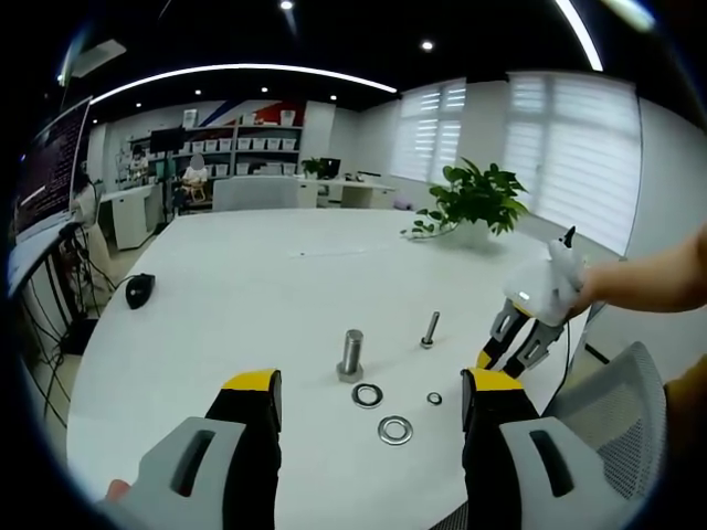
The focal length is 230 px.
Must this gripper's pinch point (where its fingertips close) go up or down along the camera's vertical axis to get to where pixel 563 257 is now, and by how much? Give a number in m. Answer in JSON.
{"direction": "up", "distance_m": 0.069}

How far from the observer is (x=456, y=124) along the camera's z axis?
2.758 meters

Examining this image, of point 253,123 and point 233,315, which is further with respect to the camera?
point 253,123

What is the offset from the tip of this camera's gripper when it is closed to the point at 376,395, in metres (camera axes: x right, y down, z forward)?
(0.008, 0.088, 0.127)

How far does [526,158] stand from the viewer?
192.7 cm

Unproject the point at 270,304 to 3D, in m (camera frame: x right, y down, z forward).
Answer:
(-0.166, 0.059, 0.374)

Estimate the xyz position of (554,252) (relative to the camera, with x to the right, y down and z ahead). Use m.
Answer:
(0.163, -0.015, 0.153)

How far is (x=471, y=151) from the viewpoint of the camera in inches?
102.43

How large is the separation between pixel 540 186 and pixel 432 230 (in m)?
2.062

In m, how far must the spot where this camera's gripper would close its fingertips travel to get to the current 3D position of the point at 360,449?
0.131

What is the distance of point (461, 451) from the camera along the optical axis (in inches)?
6.88

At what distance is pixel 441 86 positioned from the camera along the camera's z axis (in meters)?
2.843

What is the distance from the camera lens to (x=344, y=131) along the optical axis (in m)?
5.214

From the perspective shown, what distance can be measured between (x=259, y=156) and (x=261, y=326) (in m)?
5.401

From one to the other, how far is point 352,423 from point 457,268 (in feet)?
1.832

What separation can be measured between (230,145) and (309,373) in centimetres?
564.4

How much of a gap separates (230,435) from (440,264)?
0.676 m

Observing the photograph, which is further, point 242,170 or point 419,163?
point 242,170

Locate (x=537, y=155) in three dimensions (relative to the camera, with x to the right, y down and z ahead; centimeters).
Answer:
(186.6, -125.0, 179.5)

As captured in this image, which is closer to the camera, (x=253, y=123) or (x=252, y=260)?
(x=252, y=260)

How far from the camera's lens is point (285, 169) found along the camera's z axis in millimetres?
4802

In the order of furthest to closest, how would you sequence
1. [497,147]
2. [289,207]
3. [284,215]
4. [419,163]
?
1. [419,163]
2. [497,147]
3. [289,207]
4. [284,215]

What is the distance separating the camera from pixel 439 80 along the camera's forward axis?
2.859m

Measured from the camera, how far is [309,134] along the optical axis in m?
4.809

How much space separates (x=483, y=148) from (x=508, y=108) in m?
0.690

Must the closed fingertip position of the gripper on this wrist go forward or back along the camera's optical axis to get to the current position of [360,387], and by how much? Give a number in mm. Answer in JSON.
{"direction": "forward", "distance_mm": 136}

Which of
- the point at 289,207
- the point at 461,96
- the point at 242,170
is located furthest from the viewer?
the point at 242,170
